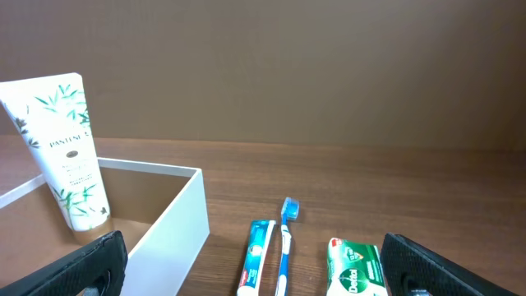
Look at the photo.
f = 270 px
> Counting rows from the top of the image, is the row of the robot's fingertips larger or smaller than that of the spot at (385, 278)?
The row number is smaller for the robot's fingertips.
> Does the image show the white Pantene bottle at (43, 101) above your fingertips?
Yes.
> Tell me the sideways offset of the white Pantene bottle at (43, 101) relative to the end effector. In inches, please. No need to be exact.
From here, 9in left.
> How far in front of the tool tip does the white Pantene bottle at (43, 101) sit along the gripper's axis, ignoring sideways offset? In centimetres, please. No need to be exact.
Roughly 20cm ahead of the tips.
